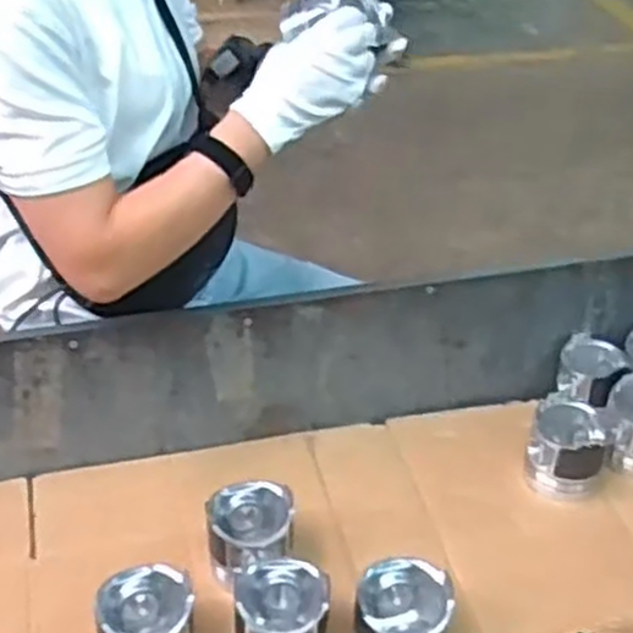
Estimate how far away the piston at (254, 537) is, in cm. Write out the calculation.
Opposite edges: (228, 485), (228, 587)
Actual size ≈ 10.1 cm
Size in the image = 587 − 485 = 102 px
Focal length ≈ 890 px
Depth = focal length × actual size / size in the image = 890 × 10.1 / 102 = 88.1 cm
